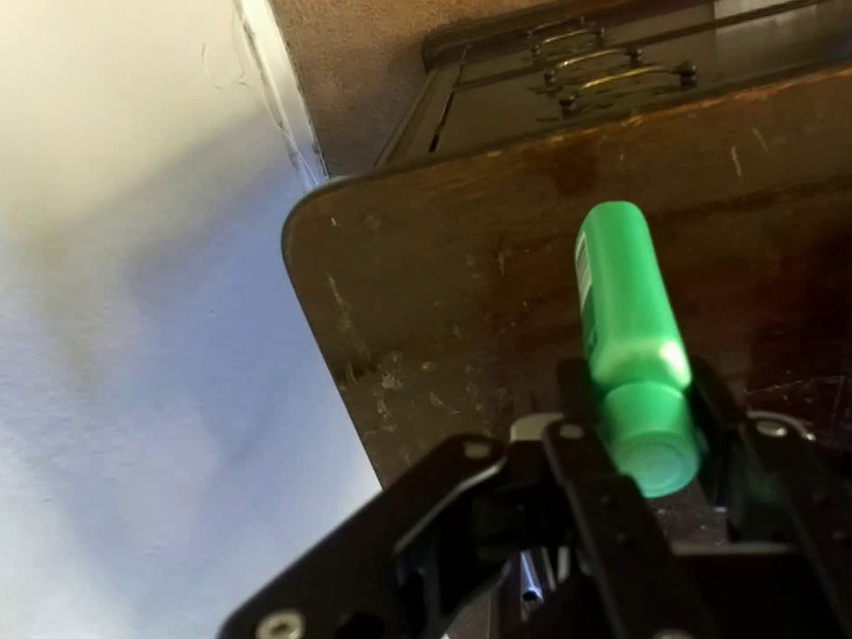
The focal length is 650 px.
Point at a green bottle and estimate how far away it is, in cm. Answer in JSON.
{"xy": [632, 338], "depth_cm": 15.7}
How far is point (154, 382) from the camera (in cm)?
54.9
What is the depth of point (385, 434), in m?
0.33
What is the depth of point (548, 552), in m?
0.13
